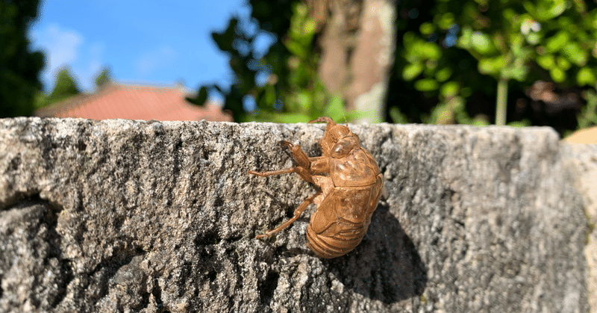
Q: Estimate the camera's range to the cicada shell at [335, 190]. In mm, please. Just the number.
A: 112
